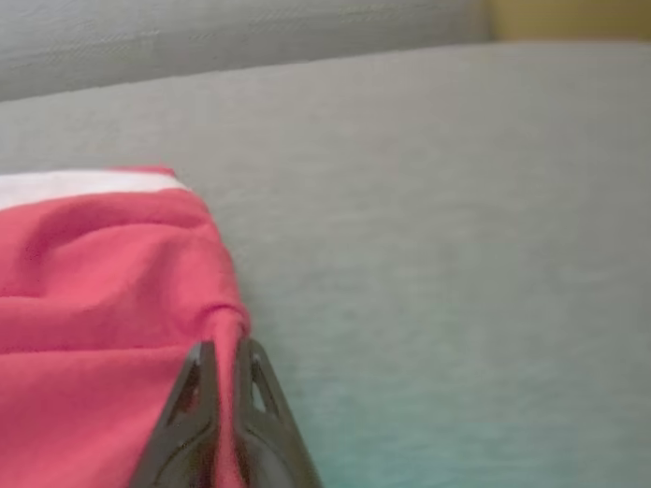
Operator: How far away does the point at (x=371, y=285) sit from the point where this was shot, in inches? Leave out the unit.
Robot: 6.5
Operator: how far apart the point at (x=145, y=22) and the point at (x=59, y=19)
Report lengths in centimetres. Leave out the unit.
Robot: 7.9
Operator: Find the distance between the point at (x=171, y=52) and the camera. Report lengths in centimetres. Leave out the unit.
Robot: 38.1
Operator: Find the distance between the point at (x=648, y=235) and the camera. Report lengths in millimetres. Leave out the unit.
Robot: 193
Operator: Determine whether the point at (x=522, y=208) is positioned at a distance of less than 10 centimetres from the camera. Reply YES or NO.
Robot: NO
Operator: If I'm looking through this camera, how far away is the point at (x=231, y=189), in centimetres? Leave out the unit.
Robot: 19.7
